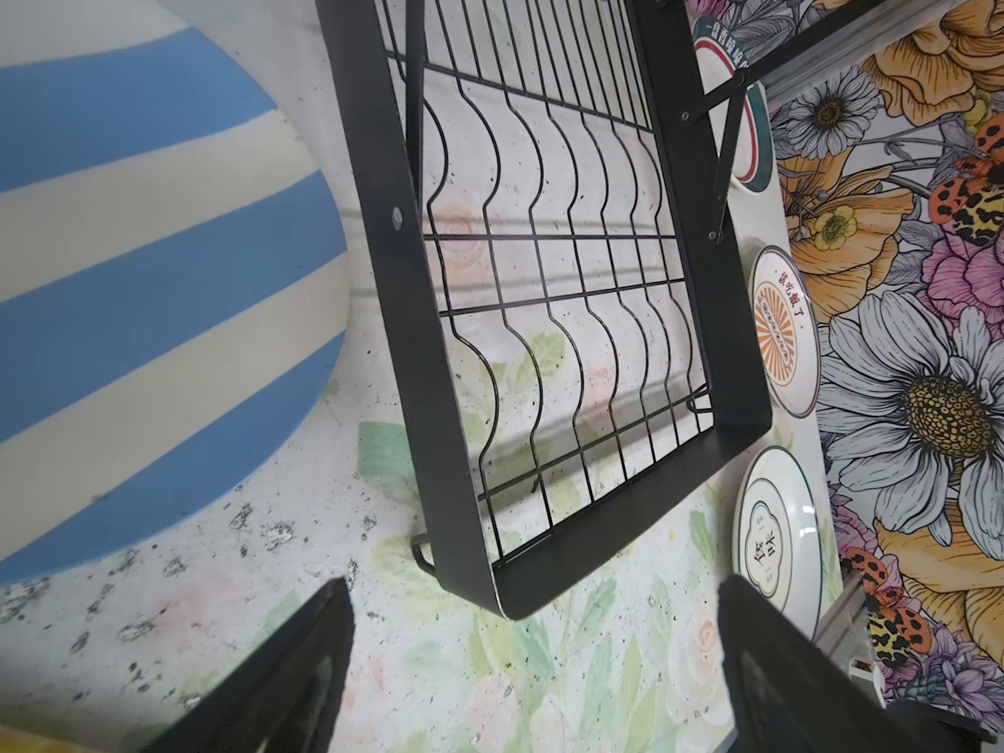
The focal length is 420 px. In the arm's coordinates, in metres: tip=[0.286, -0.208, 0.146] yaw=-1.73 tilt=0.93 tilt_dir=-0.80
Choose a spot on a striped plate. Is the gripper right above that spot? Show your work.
Striped plate: at (149, 268)
Spot straight below the gripper: (352, 535)
Error right in the picture ≈ -0.084 m
Error up in the picture ≈ 0.097 m
Picture right, in the arm's axes = (cos(yaw), sin(yaw)) = (cos(-1.73), sin(-1.73)) = (-0.159, -0.987)
Picture up, in the arm's axes = (-sin(yaw), cos(yaw)) = (0.987, -0.159)
Move = error right × picture right + error up × picture up = -0.084 × (-0.159, -0.987) + 0.097 × (0.987, -0.159) = (0.109, 0.067) m
Goal = tip + move = (0.286, -0.208) + (0.109, 0.067) = (0.395, -0.141) m
Length of the move = √(0.109² + 0.067²) = 0.128 m
Lined up (within 0.02 m)? 0.128 ≥ 0.02, so no
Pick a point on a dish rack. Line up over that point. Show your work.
Dish rack: at (568, 320)
Spot straight below the gripper: (352, 535)
Error right in the picture ≈ 0.130 m
Error up in the picture ≈ 0.123 m
Picture right, in the arm's axes = (cos(yaw), sin(yaw)) = (cos(-1.73), sin(-1.73)) = (-0.159, -0.987)
Picture up, in the arm's axes = (-sin(yaw), cos(yaw)) = (0.987, -0.159)
Move = error right × picture right + error up × picture up = 0.130 × (-0.159, -0.987) + 0.123 × (0.987, -0.159) = (0.101, -0.148) m
Goal = tip + move = (0.286, -0.208) + (0.101, -0.148) = (0.387, -0.356) m
Length of the move = √(0.101² + (-0.148)²) = 0.179 m
Lined up to begin with (within 0.02 m)? 0.179 ≥ 0.02, so no
